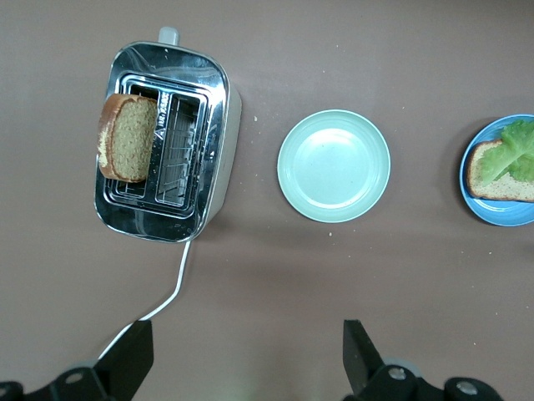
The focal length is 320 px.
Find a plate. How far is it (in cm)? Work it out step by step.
Location: (335, 163)
Endpoints: (277, 166), (390, 166)
Apparent size = 390 - 277 = 113 px
Real size ≈ 19.9 cm
Depth = focal length × real size / apparent size = 320 × 19.9 / 113 = 56.4 cm
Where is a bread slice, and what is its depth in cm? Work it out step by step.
Location: (127, 124)
Endpoints: (118, 179), (131, 95)
Apparent size = √((131 - 118)² + (179 - 95)²) = 85 px
Real size ≈ 10.0 cm
Depth = focal length × real size / apparent size = 320 × 10.0 / 85 = 37.6 cm
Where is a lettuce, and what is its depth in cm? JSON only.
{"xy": [512, 158], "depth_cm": 55.9}
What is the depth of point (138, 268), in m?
0.627
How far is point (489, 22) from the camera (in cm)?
55.1
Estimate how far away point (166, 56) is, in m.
0.389
